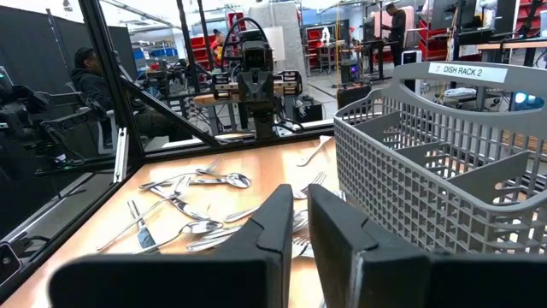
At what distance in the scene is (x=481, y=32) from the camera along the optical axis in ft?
9.82

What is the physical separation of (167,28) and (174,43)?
187mm

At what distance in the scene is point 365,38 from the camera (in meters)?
3.88

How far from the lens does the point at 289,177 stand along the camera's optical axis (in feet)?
1.70

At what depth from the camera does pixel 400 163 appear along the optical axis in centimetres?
27.0

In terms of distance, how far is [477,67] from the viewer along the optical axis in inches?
12.09

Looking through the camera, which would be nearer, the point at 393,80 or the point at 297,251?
the point at 297,251

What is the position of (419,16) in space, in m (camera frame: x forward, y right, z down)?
(3.750, 1.990, -1.846)

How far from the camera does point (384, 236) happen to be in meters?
0.07

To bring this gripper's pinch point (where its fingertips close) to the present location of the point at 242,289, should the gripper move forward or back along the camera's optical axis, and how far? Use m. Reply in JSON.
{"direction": "back", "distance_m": 0.075}

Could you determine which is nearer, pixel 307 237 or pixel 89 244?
pixel 307 237

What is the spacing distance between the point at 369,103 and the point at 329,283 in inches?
17.67

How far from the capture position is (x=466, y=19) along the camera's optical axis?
10.239 ft

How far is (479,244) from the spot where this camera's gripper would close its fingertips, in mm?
172

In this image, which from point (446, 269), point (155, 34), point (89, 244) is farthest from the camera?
point (155, 34)

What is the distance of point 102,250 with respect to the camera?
381mm

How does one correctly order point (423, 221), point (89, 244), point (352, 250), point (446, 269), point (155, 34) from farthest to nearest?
point (155, 34), point (89, 244), point (423, 221), point (352, 250), point (446, 269)

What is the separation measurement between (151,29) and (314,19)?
7.149 feet

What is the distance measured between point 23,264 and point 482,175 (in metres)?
0.56

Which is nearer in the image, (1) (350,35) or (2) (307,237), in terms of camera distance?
(2) (307,237)

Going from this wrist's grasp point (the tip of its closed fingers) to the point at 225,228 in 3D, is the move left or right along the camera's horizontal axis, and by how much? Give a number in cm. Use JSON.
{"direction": "left", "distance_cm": 7.9}

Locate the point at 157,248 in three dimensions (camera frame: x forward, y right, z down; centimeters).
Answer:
(37.1, -15.5, 12.9)

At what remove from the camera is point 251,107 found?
690mm

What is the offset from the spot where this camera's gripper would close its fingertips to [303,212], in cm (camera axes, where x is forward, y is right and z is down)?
(29.4, 3.4, 6.9)

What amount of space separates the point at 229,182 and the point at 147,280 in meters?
0.50

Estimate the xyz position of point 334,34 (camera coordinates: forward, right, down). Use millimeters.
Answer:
(3960, 878, -1682)

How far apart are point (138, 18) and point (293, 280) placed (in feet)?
13.03
